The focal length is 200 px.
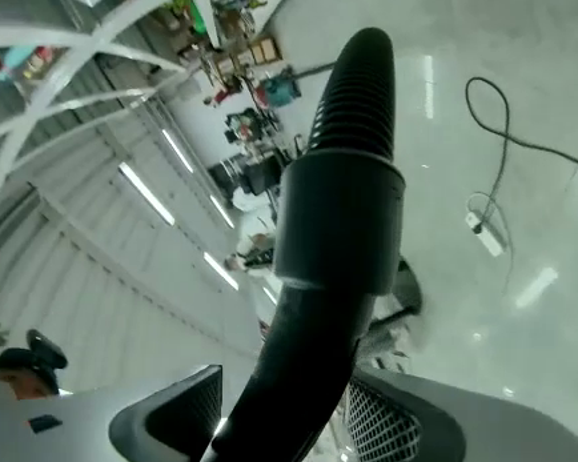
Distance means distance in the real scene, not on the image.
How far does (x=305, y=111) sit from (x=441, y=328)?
8.051 ft

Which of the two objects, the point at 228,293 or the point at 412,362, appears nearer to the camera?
the point at 412,362

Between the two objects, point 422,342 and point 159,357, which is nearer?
point 422,342

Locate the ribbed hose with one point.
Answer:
(356, 92)

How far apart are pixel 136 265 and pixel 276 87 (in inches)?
117.90

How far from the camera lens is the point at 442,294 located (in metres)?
0.998

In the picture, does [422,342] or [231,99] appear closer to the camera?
[422,342]

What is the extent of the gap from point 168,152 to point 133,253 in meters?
3.662

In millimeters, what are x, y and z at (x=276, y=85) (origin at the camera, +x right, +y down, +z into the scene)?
(-119, -1541, 1977)

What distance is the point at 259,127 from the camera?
4.236 m

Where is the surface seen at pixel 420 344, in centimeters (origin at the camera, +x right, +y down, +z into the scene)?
(121.7, 97.7, 147.4)

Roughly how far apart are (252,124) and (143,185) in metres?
2.646

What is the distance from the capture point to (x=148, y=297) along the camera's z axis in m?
2.451

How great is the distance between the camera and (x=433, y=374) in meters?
1.294

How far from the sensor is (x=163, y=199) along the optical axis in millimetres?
3867

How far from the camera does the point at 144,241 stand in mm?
2983

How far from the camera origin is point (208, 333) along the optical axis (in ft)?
10.976

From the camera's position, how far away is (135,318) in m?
2.080
